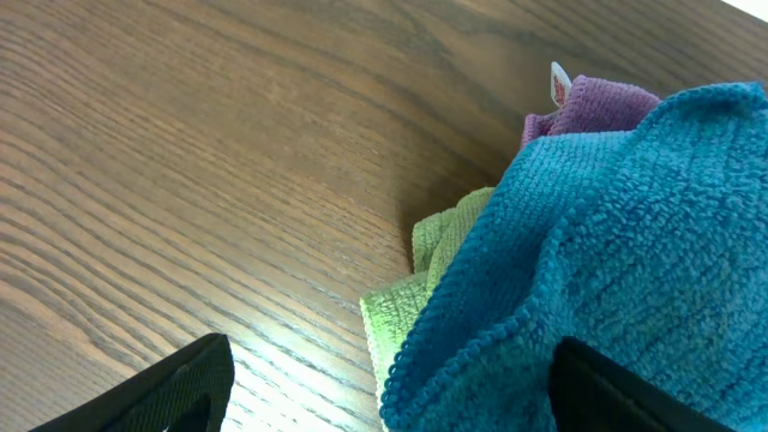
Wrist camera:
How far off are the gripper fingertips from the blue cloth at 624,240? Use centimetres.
7 centimetres

